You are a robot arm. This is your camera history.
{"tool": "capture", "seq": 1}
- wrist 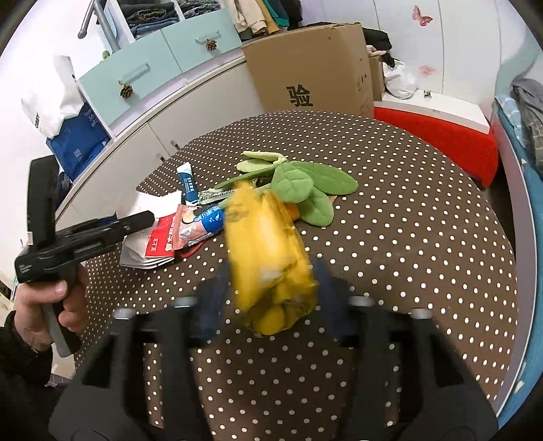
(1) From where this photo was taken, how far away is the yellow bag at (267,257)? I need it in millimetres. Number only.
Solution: 100
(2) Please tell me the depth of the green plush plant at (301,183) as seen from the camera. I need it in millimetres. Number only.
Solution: 161
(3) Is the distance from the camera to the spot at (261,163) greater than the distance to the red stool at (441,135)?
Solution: no
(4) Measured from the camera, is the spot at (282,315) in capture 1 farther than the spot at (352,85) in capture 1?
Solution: no
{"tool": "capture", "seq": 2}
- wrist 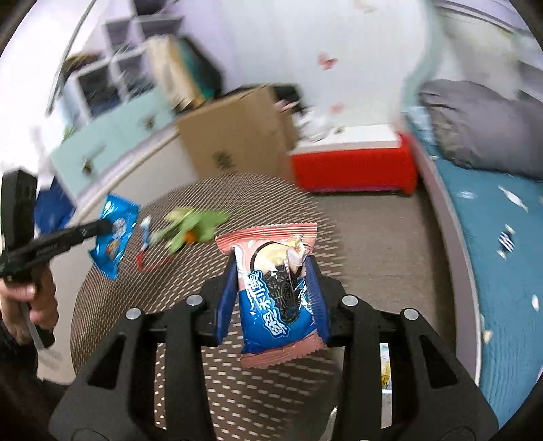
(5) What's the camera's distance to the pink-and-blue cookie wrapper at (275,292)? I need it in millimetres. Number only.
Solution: 103
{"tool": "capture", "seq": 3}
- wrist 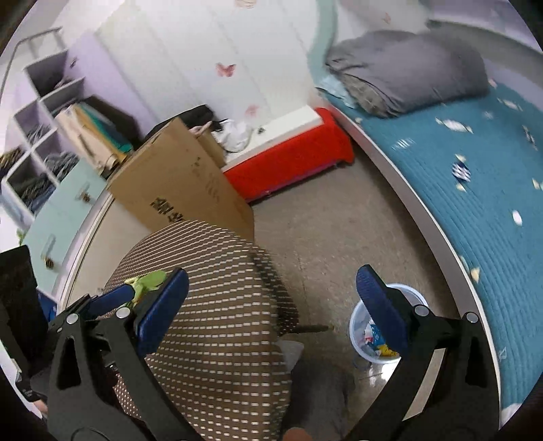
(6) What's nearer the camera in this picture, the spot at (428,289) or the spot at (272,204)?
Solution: spot at (428,289)
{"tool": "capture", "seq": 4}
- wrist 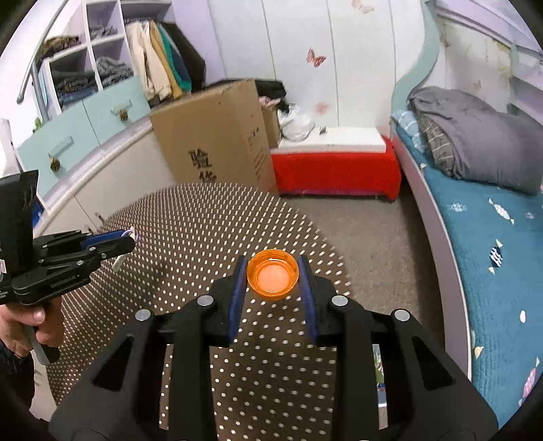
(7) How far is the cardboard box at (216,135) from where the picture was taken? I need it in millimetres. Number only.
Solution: 809
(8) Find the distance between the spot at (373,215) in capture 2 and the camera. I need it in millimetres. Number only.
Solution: 1179
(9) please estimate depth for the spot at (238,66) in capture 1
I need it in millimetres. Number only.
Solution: 754
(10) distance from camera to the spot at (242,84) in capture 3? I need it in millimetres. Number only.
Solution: 1212
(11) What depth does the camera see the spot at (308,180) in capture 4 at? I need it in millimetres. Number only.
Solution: 1269
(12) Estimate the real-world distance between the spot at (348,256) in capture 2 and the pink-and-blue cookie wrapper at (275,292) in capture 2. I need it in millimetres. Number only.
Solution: 1025
